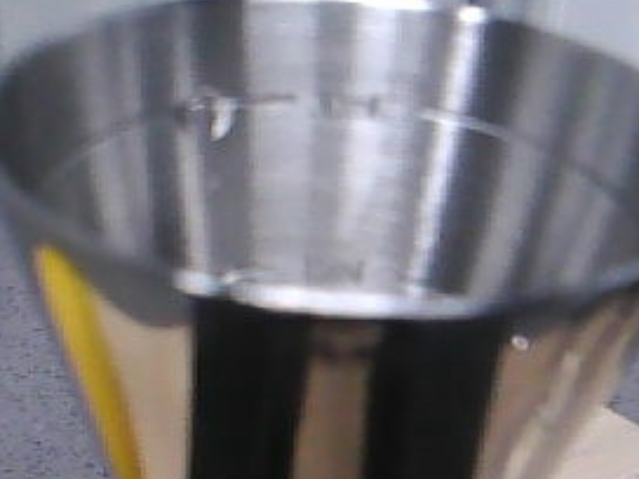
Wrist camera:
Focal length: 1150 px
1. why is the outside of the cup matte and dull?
it's not matte, the outside is shiny and reflective.
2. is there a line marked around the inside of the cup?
yes, there is
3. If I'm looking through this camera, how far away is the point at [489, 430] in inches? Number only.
2.5
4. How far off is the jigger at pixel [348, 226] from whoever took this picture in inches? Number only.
4.1
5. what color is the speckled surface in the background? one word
gray
